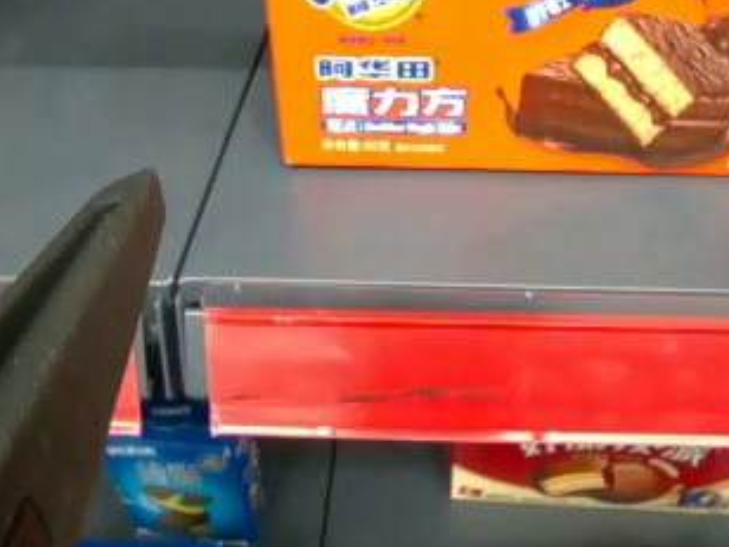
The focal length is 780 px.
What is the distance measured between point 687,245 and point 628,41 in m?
0.069

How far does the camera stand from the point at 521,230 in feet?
0.835

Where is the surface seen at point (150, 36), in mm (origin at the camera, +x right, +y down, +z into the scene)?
(-99, -110, 360)

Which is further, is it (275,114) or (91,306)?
(275,114)

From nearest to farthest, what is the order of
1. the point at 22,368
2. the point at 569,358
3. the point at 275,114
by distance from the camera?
1. the point at 22,368
2. the point at 569,358
3. the point at 275,114

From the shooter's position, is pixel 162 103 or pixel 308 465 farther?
pixel 308 465

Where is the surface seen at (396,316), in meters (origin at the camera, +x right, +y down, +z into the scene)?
(0.010, 0.013, 0.239)

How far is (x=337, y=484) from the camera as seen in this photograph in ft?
2.214

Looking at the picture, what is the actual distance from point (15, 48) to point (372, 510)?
1.499ft

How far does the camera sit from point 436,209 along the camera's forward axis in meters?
0.263

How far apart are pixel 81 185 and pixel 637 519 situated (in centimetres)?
55.0

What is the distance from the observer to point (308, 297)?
0.788ft

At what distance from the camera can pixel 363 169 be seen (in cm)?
28.0

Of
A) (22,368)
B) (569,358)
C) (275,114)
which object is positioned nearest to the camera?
(22,368)

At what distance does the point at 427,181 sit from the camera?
274 mm

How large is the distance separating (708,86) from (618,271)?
0.235 ft

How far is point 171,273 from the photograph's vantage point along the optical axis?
0.245m

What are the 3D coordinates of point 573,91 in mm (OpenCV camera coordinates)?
(69, -61, 252)

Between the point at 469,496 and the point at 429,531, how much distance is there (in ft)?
0.153

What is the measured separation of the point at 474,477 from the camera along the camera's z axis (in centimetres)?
65.3

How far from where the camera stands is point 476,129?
263 millimetres

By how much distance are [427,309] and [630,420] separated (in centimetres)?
7.5

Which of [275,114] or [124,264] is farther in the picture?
[275,114]
